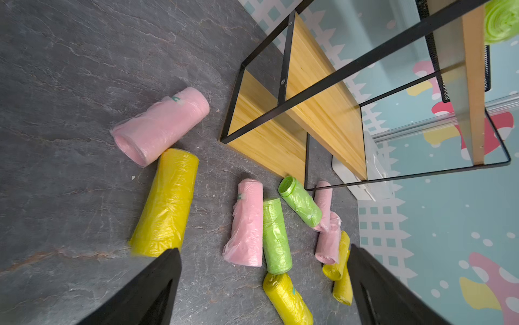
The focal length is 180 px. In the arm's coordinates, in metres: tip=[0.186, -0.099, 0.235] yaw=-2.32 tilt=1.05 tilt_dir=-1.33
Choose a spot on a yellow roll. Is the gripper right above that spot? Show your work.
Yellow roll: at (159, 231)
Where the gripper would land: (158, 242)
Offset right in the image ~ -0.001 m
Offset up in the image ~ 0.011 m
Image right, in the arm's axes = (cos(yaw), sin(yaw)) = (cos(-2.32), sin(-2.32)) = (-0.681, -0.732)
Image up, in the arm's axes = (-sin(yaw), cos(yaw)) = (0.732, -0.681)
Move = offset right * image right + offset up * image up = -0.001 * (-0.681, -0.732) + 0.011 * (0.732, -0.681) = (0.009, -0.007) m
New position = tip + move = (0.186, -0.099) + (0.009, -0.007) = (0.195, -0.106) m
Length of the move = sqrt(0.009**2 + (-0.007)**2) = 0.011 m
Lined up (within 0.02 m)? 0.011 < 0.02, so yes
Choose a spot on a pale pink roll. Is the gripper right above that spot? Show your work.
Pale pink roll: at (150, 132)
Where the gripper would land: (158, 242)
Offset right in the image ~ -0.033 m
Offset up in the image ~ 0.125 m
Image right, in the arm's axes = (cos(yaw), sin(yaw)) = (cos(-2.32), sin(-2.32)) = (-0.681, -0.732)
Image up, in the arm's axes = (-sin(yaw), cos(yaw)) = (0.732, -0.681)
Move = offset right * image right + offset up * image up = -0.033 * (-0.681, -0.732) + 0.125 * (0.732, -0.681) = (0.114, -0.061) m
New position = tip + move = (0.186, -0.099) + (0.114, -0.061) = (0.300, -0.160) m
Length of the move = sqrt(0.114**2 + (-0.061)**2) = 0.129 m
Lined up (within 0.02 m)? 0.129 >= 0.02, so no
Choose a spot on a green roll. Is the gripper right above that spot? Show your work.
Green roll: at (278, 257)
Where the gripper would land: (158, 242)
Offset right in the image ~ 0.219 m
Offset up in the image ~ -0.037 m
Image right, in the arm's axes = (cos(yaw), sin(yaw)) = (cos(-2.32), sin(-2.32)) = (-0.681, -0.732)
Image up, in the arm's axes = (-sin(yaw), cos(yaw)) = (0.732, -0.681)
Move = offset right * image right + offset up * image up = 0.219 * (-0.681, -0.732) + (-0.037) * (0.732, -0.681) = (-0.176, -0.135) m
New position = tip + move = (0.186, -0.099) + (-0.176, -0.135) = (0.010, -0.234) m
Length of the move = sqrt((-0.176)**2 + (-0.135)**2) = 0.222 m
Lined up (within 0.02 m)? 0.222 >= 0.02, so no
